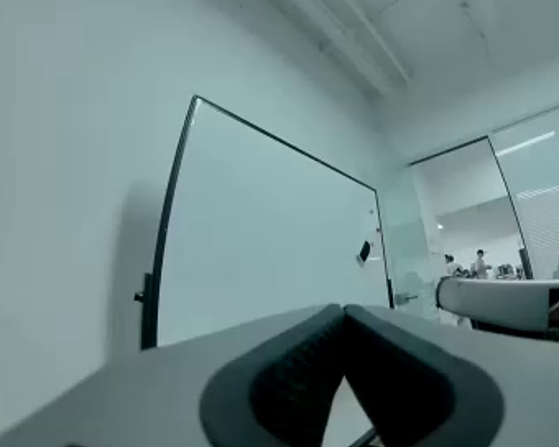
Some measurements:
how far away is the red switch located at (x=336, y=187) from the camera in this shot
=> I can't spot any red switch.
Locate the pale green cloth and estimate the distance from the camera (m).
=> No pale green cloth in view, so I can't say.
Give a pixel on a whiteboard, and its distance along the optical axis in m.
=> (x=263, y=239), 0.80 m
Guess how far pixel (x=295, y=18) is from the lens.
=> approx. 1.78 m
Does pixel (x=211, y=66) lie beyond 0.5 m of the camera?
=> yep
